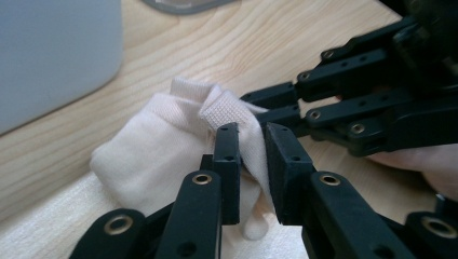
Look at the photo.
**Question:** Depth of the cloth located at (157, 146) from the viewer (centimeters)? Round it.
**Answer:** 11 centimeters

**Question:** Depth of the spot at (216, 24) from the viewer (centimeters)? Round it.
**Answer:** 22 centimeters

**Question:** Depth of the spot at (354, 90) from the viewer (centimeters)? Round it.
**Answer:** 14 centimeters

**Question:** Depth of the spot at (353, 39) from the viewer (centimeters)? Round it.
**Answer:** 14 centimeters

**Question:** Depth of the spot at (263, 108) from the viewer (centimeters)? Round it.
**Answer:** 15 centimeters

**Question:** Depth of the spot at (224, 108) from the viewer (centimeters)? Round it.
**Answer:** 10 centimeters

